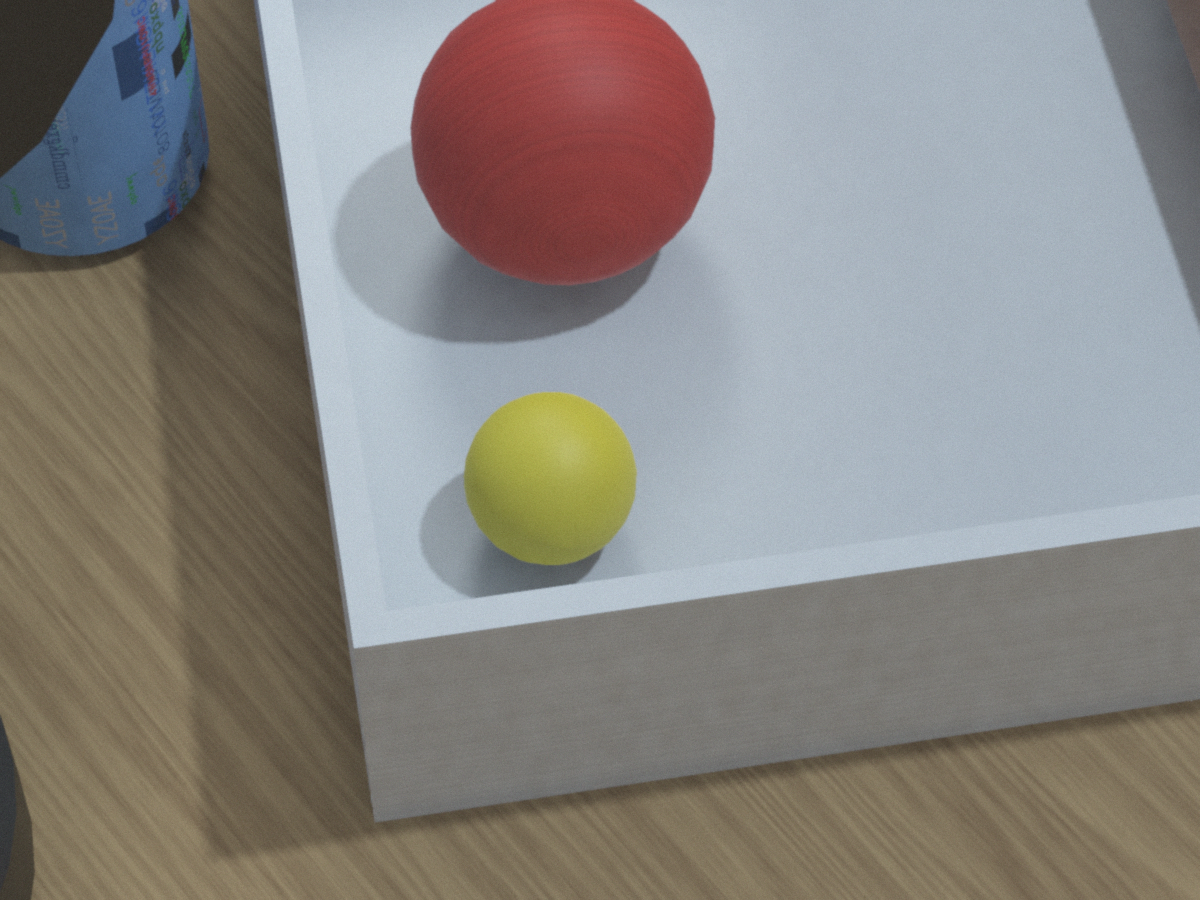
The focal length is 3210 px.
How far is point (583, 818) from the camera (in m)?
0.713
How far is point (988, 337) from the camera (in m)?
0.785
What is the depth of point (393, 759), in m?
0.691
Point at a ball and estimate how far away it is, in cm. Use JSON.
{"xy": [550, 478], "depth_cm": 71.7}
